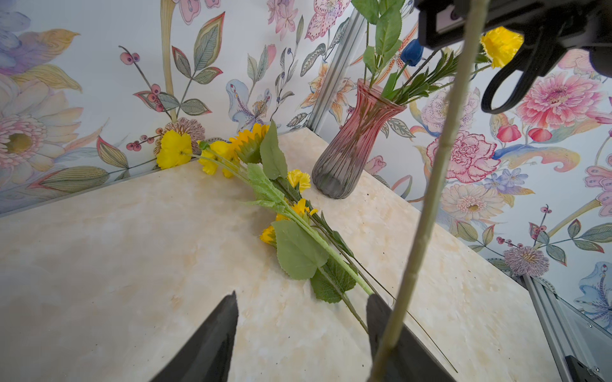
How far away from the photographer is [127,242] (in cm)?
25.5

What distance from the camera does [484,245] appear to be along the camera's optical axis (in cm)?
61.6

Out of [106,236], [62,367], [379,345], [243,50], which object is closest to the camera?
[379,345]

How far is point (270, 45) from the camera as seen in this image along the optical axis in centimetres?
41.2

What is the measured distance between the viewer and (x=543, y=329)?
1.439 feet

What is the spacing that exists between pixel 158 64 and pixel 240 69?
140 mm

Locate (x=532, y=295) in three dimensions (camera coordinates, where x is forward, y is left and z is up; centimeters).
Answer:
(52.3, -56.0, -25.1)

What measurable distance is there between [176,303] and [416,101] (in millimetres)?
669

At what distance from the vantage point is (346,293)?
321 millimetres

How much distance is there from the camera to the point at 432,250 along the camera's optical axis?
0.485m

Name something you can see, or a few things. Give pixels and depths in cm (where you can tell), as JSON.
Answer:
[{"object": "pink glass vase", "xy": [351, 145]}, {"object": "table", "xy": [115, 247], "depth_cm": 24.6}]

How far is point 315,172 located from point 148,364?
1.232 feet

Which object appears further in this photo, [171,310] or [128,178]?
[128,178]

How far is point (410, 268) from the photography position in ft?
0.232

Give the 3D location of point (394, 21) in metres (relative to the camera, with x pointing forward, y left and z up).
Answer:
(0.296, -0.127, 0.214)

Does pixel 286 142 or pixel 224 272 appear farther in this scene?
pixel 286 142

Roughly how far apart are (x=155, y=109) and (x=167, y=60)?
0.223 ft

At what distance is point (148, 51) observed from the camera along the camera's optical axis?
0.264 meters
